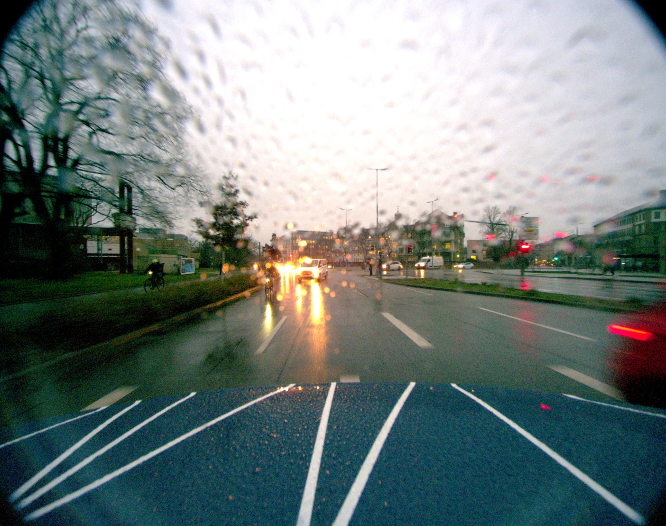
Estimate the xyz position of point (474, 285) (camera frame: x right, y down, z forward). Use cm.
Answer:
(799, 115, 1327)

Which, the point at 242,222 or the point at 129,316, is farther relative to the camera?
the point at 242,222

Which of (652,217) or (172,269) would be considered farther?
(652,217)

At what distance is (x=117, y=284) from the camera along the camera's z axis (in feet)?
48.5

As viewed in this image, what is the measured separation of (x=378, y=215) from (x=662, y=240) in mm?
30553

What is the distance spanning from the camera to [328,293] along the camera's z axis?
41.2 ft

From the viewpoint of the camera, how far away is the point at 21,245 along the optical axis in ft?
58.6

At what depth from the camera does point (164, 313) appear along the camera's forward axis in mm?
6731

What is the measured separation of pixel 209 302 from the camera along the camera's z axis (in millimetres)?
8914

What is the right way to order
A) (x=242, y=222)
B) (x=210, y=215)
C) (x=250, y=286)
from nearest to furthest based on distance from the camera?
(x=210, y=215)
(x=242, y=222)
(x=250, y=286)

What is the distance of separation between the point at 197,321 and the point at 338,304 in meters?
5.23

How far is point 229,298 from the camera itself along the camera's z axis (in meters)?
11.1

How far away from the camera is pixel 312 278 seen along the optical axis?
1986 cm

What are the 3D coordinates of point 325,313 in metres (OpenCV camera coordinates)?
(-0.31, 1.60, 7.86)

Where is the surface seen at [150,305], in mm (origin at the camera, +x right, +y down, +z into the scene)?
(-5256, 1151, 6695)

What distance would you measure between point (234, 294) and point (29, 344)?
732cm

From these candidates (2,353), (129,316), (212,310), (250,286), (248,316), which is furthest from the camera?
(250,286)

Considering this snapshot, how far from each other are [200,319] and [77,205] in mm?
17295

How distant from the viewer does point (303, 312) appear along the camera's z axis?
26.2 feet

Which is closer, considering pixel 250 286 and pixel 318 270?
pixel 250 286

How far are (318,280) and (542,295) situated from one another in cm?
1469

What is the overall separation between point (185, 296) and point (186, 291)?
444mm

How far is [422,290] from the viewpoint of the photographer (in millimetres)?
12574
